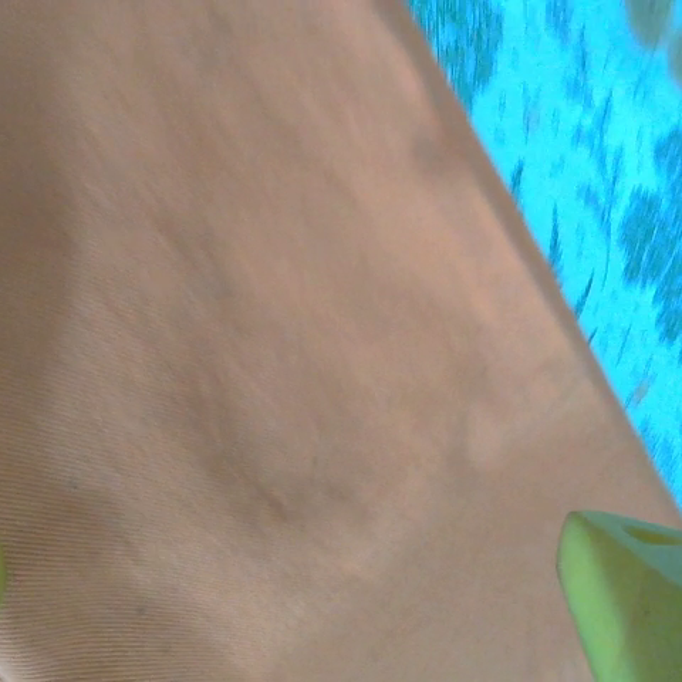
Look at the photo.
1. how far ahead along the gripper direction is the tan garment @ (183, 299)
about 0.08 m
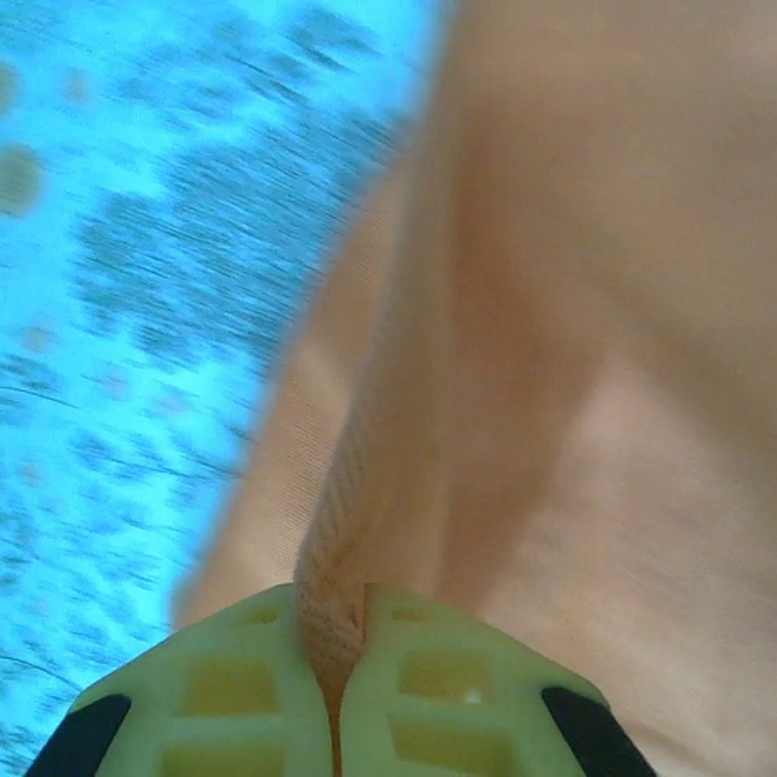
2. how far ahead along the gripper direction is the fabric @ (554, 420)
about 0.08 m
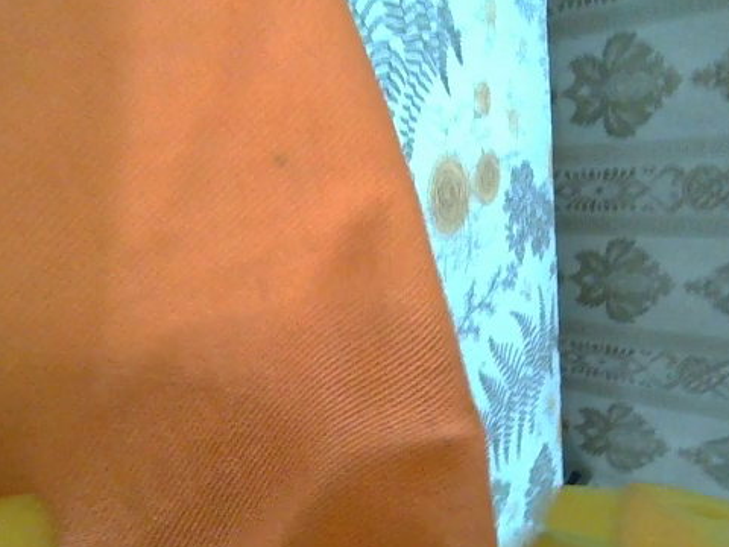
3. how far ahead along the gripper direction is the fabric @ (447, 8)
about 0.22 m
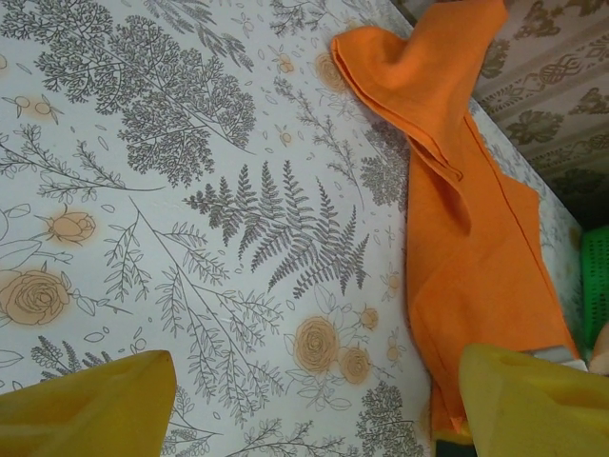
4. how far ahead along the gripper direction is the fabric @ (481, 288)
about 0.26 m
